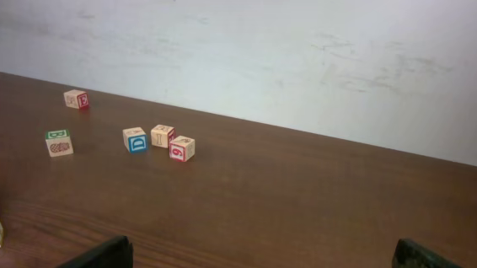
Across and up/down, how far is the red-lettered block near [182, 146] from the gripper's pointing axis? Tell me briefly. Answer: You'd move 131 mm left and 107 mm down.
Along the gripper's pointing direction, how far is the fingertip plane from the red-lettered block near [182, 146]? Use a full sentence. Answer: Only counting the approach direction, the red-lettered block near [182, 146] is forward of the fingertip plane by 335 mm.
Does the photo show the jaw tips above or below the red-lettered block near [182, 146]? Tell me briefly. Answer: The jaw tips appear below the red-lettered block near [182, 146] in the photo.
